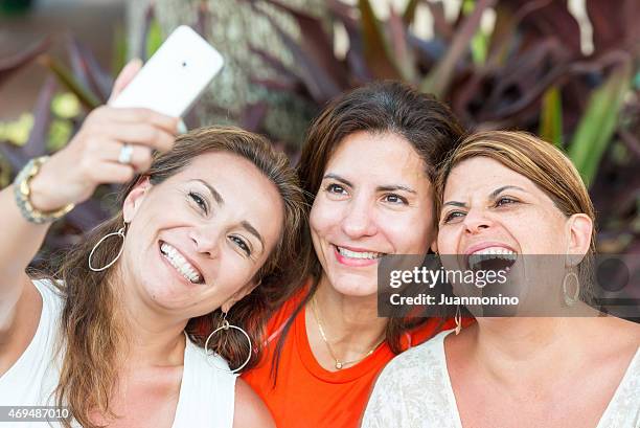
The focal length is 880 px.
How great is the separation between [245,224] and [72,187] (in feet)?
2.86

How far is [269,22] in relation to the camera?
13.1 feet

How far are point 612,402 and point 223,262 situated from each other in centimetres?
110

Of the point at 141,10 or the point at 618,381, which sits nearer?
the point at 618,381

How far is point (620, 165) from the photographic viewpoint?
3.71m

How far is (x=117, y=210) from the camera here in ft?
9.94

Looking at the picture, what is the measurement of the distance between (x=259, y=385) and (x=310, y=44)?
1657 mm

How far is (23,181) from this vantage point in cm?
171

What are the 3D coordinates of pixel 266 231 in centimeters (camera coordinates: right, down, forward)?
(-16, 5, 257)

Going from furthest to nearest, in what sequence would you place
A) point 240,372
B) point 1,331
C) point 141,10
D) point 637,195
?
point 141,10, point 637,195, point 240,372, point 1,331

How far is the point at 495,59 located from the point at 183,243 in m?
1.95

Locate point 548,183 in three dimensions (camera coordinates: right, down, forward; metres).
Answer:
(0.60, -0.08, 2.32)

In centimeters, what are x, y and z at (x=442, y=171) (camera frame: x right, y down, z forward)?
(36, -13, 257)

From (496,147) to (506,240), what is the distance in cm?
28

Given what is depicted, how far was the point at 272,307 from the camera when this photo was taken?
289cm

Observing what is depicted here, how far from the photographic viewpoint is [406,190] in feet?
8.57

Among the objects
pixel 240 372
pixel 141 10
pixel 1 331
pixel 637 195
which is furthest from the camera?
pixel 141 10

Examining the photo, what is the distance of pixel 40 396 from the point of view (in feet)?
7.61

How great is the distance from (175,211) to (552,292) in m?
1.05

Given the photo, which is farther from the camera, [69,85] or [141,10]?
[141,10]

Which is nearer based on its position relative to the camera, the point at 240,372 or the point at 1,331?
the point at 1,331

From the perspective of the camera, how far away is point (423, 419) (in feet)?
8.05

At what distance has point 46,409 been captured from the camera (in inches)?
91.1
